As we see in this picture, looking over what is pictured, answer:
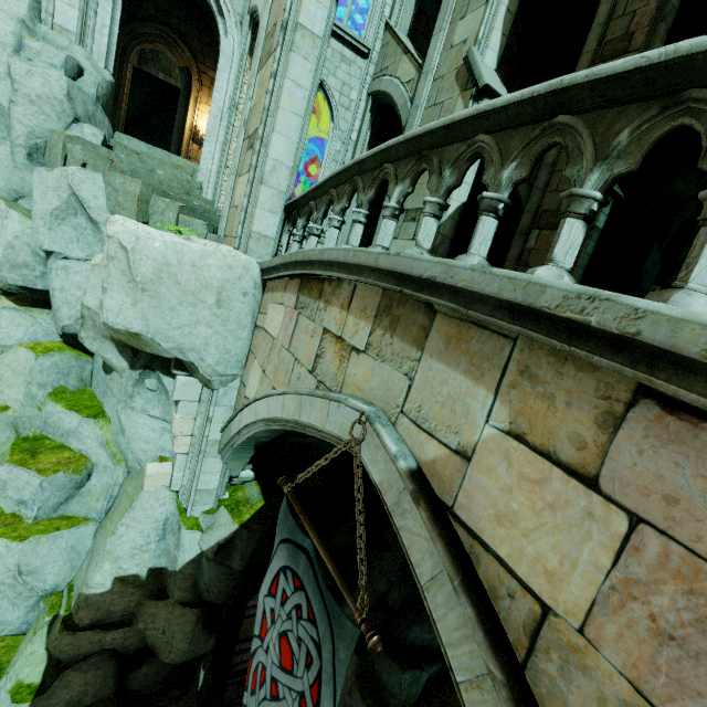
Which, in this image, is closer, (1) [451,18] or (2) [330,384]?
(2) [330,384]

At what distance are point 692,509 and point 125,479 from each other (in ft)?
32.6

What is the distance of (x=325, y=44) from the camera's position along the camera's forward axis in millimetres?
6195

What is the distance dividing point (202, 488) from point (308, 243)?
563 cm

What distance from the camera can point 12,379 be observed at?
805 centimetres

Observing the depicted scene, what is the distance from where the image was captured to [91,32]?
8633 millimetres

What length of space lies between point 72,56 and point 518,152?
10933mm

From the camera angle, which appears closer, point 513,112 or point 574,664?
point 574,664

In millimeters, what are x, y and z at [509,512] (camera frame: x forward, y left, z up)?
(2020, -893, -906)

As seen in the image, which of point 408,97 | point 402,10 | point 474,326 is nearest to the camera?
point 474,326

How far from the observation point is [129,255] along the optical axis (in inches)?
204

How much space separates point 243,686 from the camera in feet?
33.5

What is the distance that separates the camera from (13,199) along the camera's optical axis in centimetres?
823

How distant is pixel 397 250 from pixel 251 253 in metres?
4.40

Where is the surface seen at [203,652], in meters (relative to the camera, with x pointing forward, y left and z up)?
(8.20, 3.47, -6.93)

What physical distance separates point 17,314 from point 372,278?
9.85m

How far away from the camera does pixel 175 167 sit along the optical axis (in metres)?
10.5

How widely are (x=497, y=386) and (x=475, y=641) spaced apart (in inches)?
55.0

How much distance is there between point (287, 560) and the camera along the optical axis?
3.71m

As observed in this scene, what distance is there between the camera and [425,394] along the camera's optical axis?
2717 mm

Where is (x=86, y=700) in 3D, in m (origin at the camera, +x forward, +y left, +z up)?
(7.23, 5.46, -7.11)

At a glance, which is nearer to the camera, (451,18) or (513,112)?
(513,112)

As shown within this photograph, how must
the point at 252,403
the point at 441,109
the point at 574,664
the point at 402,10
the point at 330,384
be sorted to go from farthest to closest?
the point at 402,10
the point at 441,109
the point at 252,403
the point at 330,384
the point at 574,664
